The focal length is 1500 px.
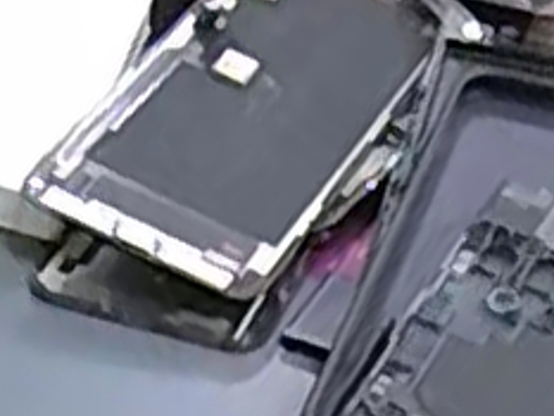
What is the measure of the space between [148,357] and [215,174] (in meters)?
0.060

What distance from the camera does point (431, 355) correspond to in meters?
0.365

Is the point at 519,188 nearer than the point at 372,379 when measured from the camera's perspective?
No

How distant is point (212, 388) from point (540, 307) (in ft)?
0.280

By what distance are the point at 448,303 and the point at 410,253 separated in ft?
0.078

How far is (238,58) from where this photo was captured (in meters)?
0.459

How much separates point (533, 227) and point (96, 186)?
11.8 centimetres

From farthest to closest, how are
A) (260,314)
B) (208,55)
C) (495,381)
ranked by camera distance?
(208,55), (260,314), (495,381)

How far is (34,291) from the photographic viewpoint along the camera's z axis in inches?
16.34

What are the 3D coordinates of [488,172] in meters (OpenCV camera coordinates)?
(0.058, -0.010, 0.415)

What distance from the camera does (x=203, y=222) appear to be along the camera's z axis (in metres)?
0.408

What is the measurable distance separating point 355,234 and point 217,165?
0.143ft

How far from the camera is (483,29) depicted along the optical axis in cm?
46.6

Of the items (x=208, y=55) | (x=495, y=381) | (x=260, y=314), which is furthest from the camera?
(x=208, y=55)

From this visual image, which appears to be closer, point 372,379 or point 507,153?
point 372,379

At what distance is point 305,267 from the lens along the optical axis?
1.345 feet

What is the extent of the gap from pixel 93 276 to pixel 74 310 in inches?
0.55

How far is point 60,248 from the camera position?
42.5 cm

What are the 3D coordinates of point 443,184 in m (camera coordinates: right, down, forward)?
(0.046, -0.007, 0.416)

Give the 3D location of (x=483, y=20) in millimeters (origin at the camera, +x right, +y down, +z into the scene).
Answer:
(64, -58, 467)

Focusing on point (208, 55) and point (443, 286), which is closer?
point (443, 286)

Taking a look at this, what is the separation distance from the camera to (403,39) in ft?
1.543
